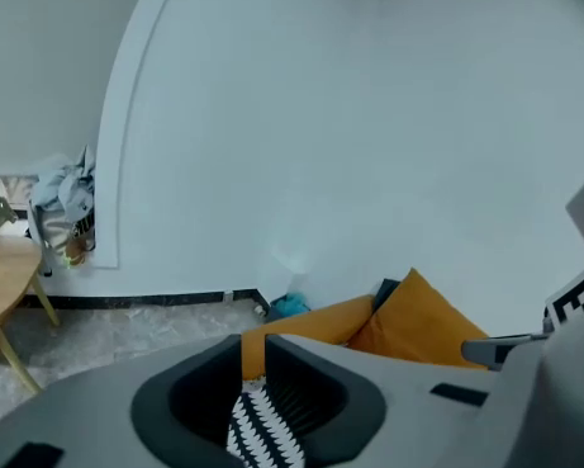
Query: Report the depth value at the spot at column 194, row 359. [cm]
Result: 6.5
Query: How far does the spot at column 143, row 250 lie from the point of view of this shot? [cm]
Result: 72.4
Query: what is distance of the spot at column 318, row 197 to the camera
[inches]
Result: 42.6
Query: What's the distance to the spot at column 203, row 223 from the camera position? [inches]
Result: 34.1
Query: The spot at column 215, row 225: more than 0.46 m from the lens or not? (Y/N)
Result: Y.
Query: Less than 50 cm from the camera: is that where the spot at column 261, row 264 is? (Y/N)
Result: N.
